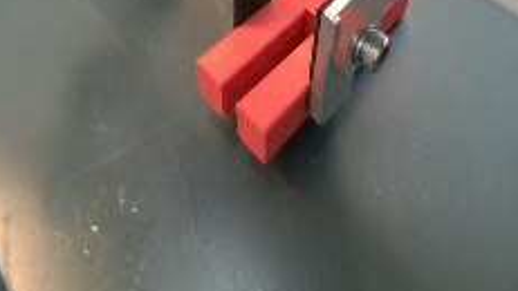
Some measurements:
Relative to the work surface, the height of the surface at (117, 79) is 0 millimetres.
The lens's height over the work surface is 134 millimetres.
